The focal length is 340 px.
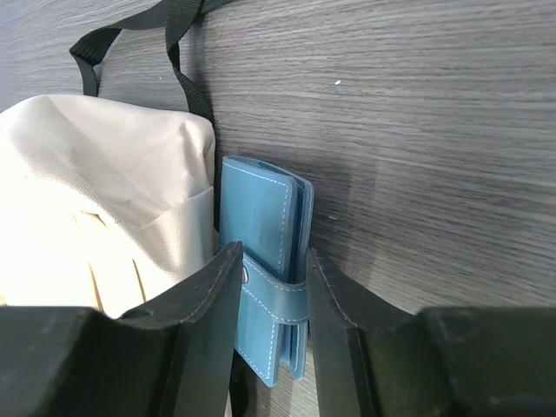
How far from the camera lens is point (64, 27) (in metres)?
0.35

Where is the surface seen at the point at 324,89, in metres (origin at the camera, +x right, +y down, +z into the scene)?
(0.022, -0.057, 0.163)

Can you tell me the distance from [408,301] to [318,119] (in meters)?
0.09

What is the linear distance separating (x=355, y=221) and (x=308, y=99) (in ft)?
0.21

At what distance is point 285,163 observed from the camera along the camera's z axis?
0.18 meters

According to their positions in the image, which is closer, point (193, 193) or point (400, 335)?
point (400, 335)

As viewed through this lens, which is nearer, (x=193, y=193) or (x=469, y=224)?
(x=469, y=224)

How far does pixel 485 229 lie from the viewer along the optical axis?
126 millimetres

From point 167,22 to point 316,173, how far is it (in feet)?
0.46

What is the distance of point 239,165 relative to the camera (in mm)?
172

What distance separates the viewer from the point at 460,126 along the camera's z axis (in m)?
0.13

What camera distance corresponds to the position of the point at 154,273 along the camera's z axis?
161 millimetres

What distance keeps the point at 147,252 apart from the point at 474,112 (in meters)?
0.15

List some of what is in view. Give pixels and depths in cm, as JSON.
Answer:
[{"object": "strap", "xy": [282, 301], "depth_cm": 14.7}]

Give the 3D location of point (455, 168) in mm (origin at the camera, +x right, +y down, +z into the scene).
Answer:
(68, -15, 130)

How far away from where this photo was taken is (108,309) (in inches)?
7.82

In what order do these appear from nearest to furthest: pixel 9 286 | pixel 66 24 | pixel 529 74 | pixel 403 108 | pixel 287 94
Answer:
pixel 529 74
pixel 403 108
pixel 287 94
pixel 9 286
pixel 66 24

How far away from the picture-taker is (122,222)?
0.16 metres
